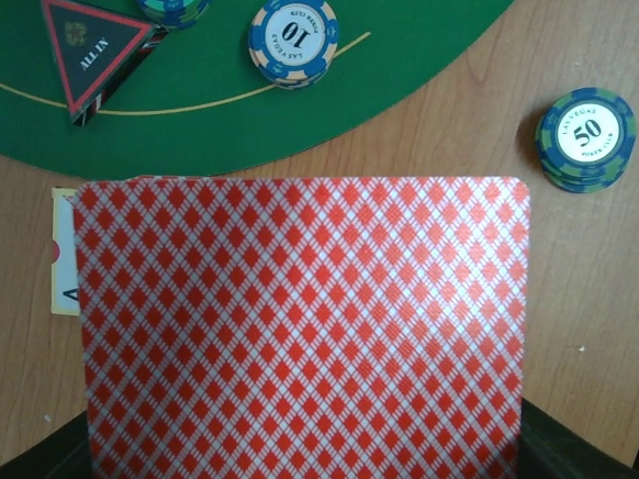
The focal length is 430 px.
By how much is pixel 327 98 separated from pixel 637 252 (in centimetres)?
16.8

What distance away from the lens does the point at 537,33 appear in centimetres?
20.6

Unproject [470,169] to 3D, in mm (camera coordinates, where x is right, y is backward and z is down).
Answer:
(74, -213, -34)

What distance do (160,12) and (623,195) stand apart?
9.36 inches

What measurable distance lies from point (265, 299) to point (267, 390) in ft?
0.044

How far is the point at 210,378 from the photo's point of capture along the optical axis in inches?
2.40

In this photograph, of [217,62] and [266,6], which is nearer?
[266,6]

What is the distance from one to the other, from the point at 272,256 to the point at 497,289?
1.29 inches

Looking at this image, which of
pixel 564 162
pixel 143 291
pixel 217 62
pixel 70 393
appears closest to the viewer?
pixel 143 291

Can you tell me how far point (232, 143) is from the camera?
22.0cm

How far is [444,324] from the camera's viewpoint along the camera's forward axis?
62 mm

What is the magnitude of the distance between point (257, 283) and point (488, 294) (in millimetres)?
33

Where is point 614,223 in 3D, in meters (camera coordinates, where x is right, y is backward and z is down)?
(0.142, -0.209, -0.008)

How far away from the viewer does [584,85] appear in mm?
206

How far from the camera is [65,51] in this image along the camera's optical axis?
213 mm

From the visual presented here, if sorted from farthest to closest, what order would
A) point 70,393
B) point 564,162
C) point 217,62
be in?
point 70,393 → point 217,62 → point 564,162

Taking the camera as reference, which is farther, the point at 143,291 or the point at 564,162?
the point at 564,162

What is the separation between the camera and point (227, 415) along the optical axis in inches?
2.43

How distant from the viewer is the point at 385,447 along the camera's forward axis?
6.5cm

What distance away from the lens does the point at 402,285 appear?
0.061 metres

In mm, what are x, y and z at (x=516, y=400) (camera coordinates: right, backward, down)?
(29, -64, 24)

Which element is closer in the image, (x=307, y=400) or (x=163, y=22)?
(x=307, y=400)

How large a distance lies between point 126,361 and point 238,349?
0.053ft
